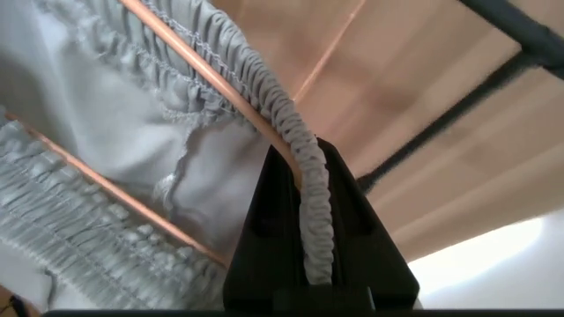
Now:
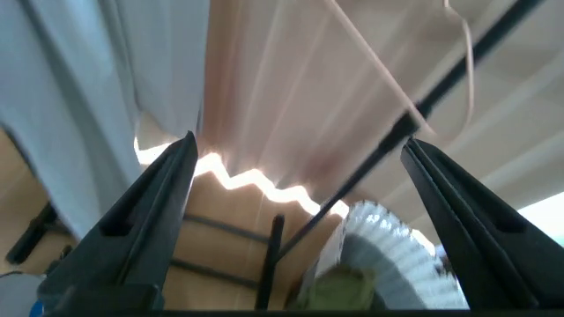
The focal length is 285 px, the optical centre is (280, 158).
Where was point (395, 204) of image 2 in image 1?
hidden
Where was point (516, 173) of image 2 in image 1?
[449, 214]
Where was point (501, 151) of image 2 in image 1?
[438, 196]
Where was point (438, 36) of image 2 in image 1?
[388, 104]
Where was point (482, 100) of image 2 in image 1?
[422, 155]
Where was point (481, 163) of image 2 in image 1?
[422, 204]
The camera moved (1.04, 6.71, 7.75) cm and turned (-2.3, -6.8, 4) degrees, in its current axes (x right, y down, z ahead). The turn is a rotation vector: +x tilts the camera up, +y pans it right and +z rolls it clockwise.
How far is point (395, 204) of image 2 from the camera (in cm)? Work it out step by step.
Same point in image 1: hidden, so can't triangulate
Depth by eye ≈ 106.5 cm
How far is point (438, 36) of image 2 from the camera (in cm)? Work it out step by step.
Same point in image 1: (388, 104)
Lens distortion: small
Corrected for the turn = (388, 104) rotated by (2.3, 6.8, -4) degrees = (425, 80)
Shift in y = 80 - 36 = 44 px
Pixels from centre = 80 - 158 = -78 px
Depth = (focal length · move down - pixels from centre · move ahead) / shift = (285 · 6.71 - (-78) · 7.75) / 44 = (1912.35 - (-604.5)) / 44 = 2516.85 / 44 = 57.2 cm
